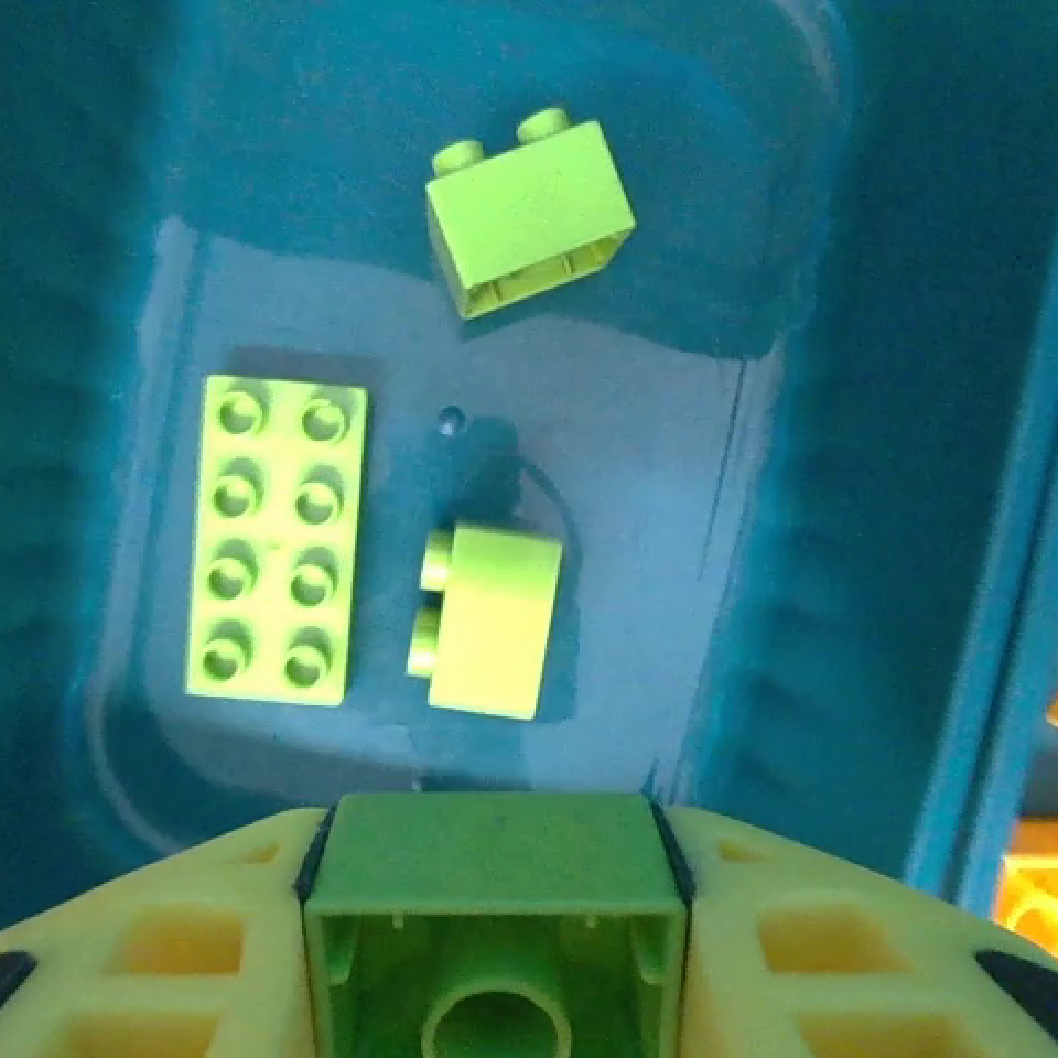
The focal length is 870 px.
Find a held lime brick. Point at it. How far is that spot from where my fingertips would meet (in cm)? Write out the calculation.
Where the fingertips would meet: pixel (498, 858), depth ≈ 9.3 cm
Held lime brick: pixel (494, 871), depth ≈ 7.4 cm
Ahead = object depth - fingertip depth = 7.4 - 9.3 = -1.9 cm
Right of the fingertips ≈ -0.1 cm
Down from the fingertips ≈ -0.6 cm
Total distance = √(ahead² + right² + down²) = √((-1.9)² + (-0.1)² + (-0.6)²) = 2.0 cm
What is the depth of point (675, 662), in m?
0.183
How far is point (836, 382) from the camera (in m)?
0.168
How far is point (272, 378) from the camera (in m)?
0.174
